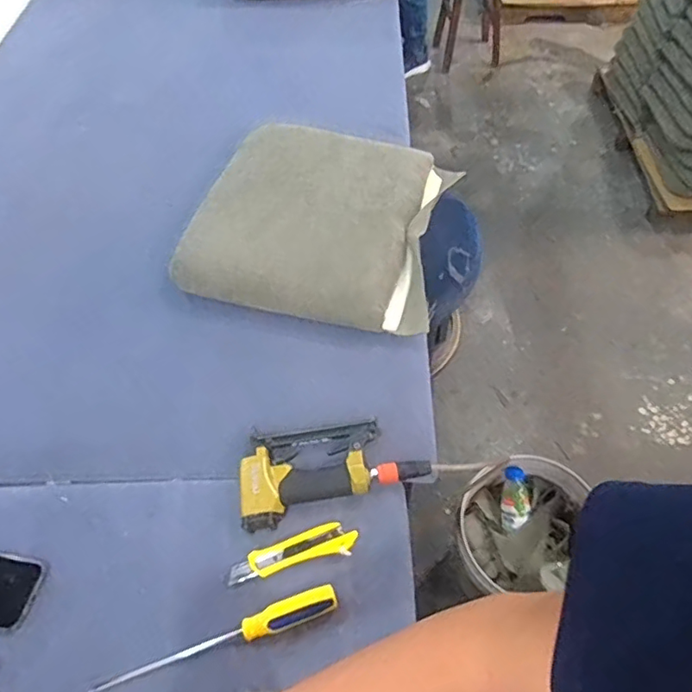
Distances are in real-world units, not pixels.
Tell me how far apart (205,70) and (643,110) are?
1.866 metres

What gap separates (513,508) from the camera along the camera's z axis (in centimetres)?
124.3

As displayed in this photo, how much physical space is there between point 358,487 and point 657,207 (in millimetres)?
2046

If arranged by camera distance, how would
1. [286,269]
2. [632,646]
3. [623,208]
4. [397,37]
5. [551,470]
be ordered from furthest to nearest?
[623,208] > [397,37] > [551,470] > [286,269] > [632,646]

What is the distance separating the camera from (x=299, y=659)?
2.174ft

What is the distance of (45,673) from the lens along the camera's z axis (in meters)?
0.664

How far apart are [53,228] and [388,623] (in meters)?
0.952

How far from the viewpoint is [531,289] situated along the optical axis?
2.039 meters

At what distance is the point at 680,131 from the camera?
190.6 cm

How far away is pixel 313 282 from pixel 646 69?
2.125m

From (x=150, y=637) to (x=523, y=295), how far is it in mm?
1694

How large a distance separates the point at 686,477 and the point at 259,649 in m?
1.408

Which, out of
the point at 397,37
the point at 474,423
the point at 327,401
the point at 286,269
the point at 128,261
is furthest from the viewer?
the point at 474,423

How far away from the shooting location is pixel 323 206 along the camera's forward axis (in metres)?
0.990

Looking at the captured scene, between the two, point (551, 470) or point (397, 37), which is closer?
point (551, 470)

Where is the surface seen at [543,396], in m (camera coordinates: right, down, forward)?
(0.637, 0.163, 1.760)

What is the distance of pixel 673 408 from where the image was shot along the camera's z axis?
170.5 cm

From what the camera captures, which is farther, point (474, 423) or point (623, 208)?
point (623, 208)

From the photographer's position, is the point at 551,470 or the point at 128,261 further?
the point at 551,470

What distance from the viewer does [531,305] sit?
199.2 centimetres

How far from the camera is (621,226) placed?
2.177 m

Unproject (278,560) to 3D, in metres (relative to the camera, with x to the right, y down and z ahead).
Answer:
(-0.086, 0.275, 0.714)

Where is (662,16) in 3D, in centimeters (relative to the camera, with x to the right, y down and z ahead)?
(125.4, -130.5, 212.1)
